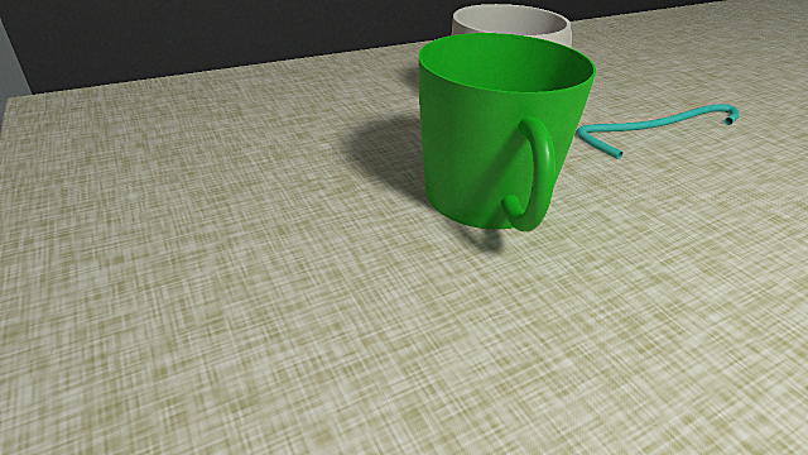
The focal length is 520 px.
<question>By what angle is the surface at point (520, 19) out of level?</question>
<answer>90 degrees</answer>
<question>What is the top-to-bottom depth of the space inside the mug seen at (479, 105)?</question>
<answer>8 cm</answer>
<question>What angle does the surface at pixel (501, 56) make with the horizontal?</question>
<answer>86 degrees</answer>
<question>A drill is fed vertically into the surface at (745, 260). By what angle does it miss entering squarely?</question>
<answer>0 degrees</answer>
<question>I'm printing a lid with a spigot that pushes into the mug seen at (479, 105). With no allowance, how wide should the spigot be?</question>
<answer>9 cm</answer>
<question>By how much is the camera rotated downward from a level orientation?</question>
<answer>37 degrees</answer>
